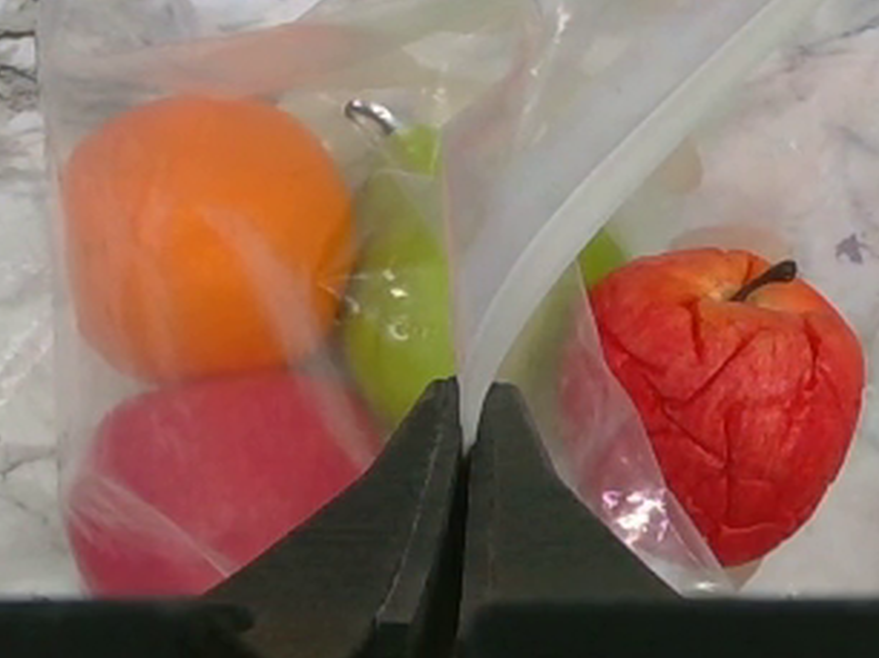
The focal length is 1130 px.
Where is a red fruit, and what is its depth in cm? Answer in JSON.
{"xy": [202, 472], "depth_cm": 25.1}
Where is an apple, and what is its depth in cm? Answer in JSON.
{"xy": [736, 363], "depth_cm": 22.1}
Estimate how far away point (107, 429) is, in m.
0.264
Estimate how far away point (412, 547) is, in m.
0.089
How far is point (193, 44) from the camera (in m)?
0.327
